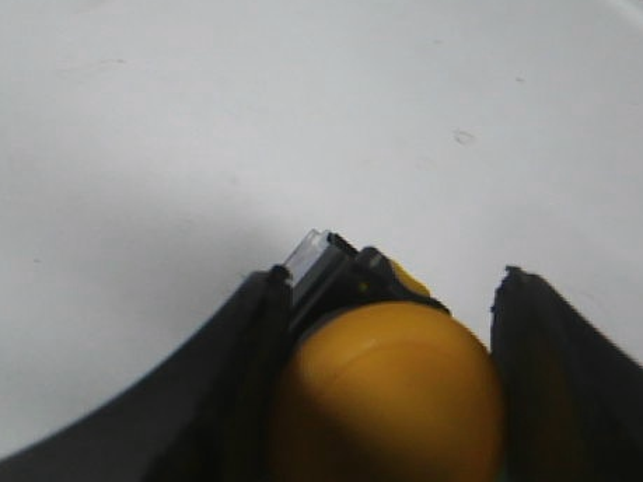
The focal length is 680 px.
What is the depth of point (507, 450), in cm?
11.0
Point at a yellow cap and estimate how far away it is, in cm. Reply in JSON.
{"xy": [387, 425], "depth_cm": 10.1}
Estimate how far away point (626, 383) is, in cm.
8.4
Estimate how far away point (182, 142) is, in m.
0.286
